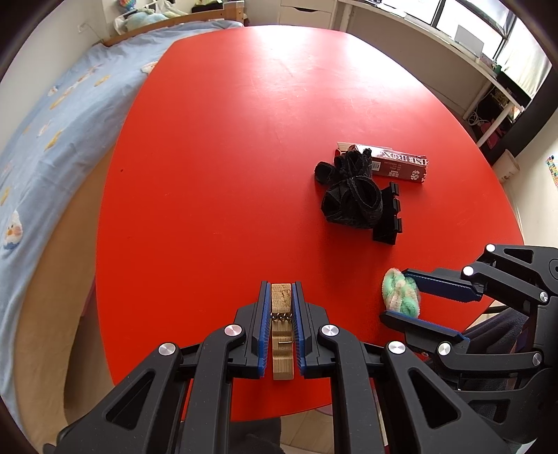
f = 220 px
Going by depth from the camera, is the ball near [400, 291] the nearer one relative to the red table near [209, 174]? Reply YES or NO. YES
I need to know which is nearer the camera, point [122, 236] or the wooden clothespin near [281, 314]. The wooden clothespin near [281, 314]
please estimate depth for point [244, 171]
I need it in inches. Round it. 6 inches
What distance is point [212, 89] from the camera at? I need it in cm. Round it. 21 centimetres
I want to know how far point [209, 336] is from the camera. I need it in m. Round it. 0.07 metres
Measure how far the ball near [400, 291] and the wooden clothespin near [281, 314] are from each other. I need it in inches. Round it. 3 inches
